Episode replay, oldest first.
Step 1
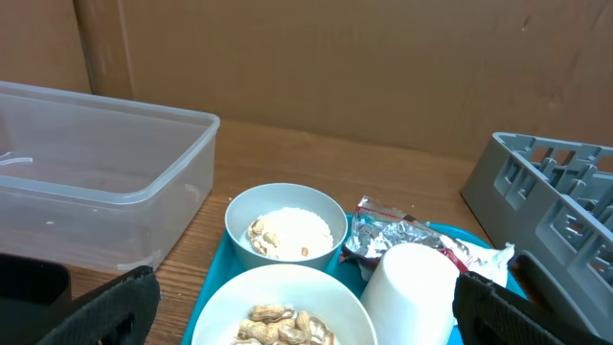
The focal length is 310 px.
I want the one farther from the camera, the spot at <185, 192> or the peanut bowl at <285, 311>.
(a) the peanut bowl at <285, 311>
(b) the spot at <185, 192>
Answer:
(b)
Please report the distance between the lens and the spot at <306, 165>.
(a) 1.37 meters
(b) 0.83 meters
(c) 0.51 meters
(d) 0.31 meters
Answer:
(c)
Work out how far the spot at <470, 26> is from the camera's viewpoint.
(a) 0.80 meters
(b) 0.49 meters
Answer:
(b)
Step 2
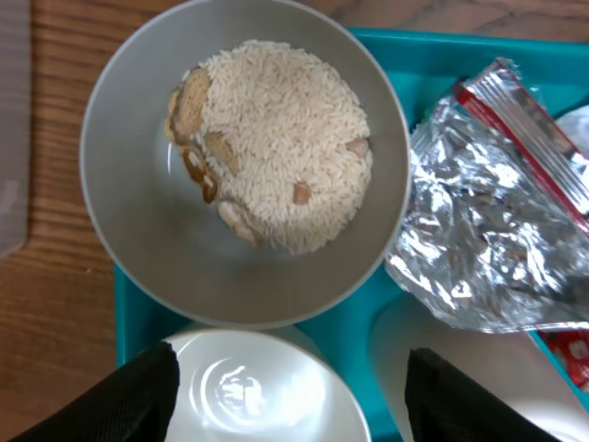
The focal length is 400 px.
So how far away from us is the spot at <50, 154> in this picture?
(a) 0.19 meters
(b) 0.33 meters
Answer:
(a)
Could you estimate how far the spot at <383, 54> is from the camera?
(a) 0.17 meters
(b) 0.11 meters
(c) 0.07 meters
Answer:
(a)
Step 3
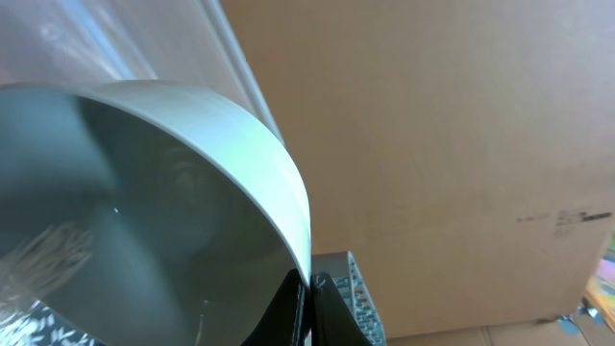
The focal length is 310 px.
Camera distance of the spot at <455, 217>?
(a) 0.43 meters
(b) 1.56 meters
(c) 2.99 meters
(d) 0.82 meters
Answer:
(d)
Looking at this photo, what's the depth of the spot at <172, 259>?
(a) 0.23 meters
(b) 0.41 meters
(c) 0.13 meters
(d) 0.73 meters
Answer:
(c)
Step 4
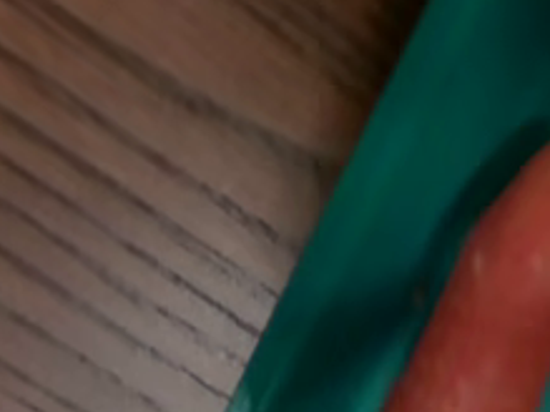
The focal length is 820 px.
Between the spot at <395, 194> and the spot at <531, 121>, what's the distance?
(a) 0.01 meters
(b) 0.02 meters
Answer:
(b)
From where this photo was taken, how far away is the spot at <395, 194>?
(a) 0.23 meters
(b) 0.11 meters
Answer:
(b)
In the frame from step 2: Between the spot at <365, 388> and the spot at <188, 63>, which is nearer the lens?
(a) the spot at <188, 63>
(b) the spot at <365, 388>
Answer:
(a)
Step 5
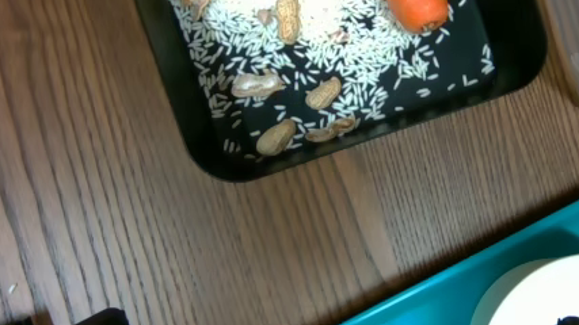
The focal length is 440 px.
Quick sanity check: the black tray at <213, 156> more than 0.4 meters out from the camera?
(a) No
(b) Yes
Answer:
(a)
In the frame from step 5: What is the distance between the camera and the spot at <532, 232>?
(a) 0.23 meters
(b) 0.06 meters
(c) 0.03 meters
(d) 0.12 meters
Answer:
(a)
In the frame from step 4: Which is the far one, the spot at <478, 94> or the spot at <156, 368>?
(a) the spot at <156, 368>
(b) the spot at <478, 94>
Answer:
(a)
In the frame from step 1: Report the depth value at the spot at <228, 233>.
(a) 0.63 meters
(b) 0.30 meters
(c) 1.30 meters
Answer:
(b)
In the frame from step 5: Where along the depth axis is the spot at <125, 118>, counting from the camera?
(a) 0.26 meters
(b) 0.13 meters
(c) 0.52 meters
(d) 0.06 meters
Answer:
(a)
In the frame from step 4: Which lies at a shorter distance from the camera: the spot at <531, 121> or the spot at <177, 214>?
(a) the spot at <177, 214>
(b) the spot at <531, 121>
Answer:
(b)
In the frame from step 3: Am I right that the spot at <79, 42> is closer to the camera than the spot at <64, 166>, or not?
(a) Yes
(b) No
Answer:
(b)
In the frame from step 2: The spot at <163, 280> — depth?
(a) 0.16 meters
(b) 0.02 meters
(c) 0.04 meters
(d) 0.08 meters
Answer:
(a)
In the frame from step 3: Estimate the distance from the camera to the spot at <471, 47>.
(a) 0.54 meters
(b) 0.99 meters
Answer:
(a)
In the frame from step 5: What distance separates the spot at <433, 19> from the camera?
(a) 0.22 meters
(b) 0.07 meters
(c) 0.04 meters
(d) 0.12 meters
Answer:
(a)
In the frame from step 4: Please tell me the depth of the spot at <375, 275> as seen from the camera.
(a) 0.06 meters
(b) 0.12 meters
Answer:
(b)
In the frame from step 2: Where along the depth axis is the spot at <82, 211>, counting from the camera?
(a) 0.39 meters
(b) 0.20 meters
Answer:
(b)
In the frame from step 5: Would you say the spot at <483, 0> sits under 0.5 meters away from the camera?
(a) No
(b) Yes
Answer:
(b)
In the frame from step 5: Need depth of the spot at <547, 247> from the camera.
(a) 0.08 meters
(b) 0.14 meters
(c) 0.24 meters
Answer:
(c)
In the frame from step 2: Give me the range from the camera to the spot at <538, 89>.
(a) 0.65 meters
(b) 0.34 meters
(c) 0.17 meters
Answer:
(c)
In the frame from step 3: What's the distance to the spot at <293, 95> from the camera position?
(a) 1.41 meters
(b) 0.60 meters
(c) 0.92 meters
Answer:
(b)
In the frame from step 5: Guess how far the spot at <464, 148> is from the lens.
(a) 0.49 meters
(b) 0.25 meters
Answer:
(b)
